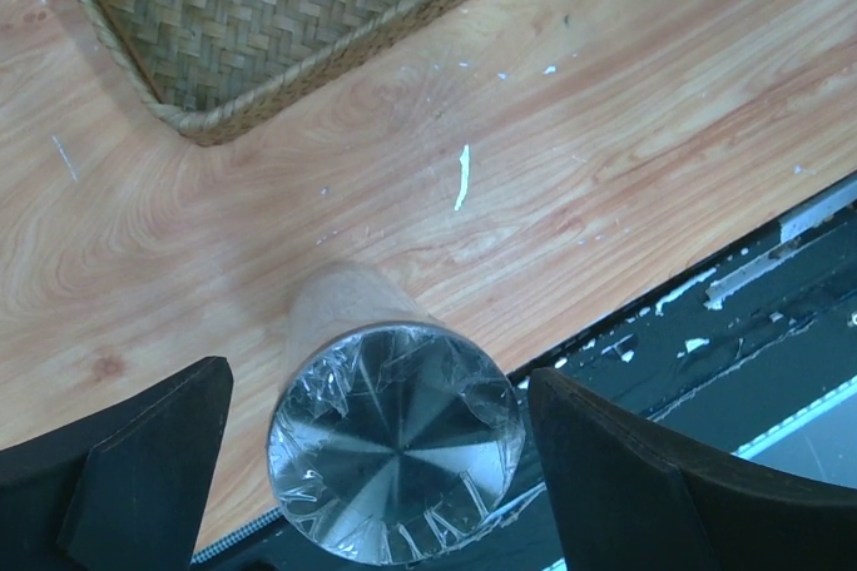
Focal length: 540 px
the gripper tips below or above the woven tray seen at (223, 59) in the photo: below
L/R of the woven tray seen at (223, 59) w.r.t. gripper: left
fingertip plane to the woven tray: 17.0 cm
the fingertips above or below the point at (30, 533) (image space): above
